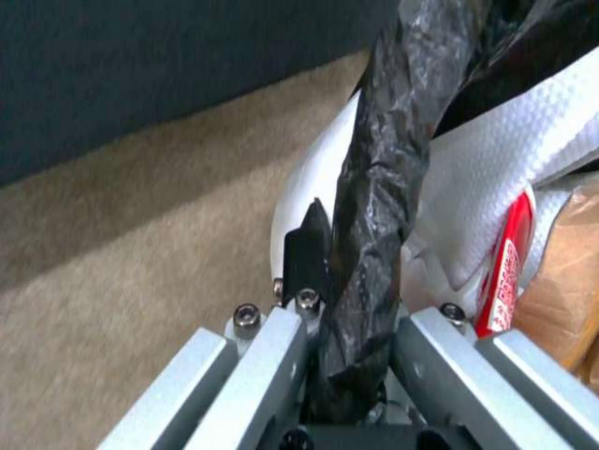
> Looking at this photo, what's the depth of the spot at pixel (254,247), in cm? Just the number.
43.0
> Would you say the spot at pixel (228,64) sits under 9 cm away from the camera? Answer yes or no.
No
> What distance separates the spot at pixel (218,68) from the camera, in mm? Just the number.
222
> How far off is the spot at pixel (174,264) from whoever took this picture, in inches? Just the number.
15.4
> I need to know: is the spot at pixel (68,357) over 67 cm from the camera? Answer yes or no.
No
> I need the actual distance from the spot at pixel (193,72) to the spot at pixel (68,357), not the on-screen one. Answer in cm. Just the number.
29.0
